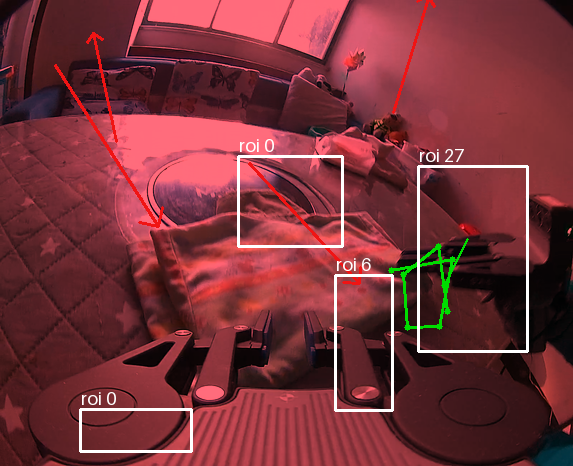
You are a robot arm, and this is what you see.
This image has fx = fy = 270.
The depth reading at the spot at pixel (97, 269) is 0.6 feet.
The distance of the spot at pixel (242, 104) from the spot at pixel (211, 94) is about 0.8 feet.
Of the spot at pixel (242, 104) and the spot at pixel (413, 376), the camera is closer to the spot at pixel (413, 376).
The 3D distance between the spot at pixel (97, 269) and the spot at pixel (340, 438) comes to 0.8 feet.
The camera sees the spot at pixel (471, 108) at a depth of 4.5 feet.
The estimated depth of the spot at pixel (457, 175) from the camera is 5.2 feet.
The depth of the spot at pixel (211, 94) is 5.1 feet.
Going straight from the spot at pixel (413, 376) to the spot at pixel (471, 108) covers 7.0 feet.
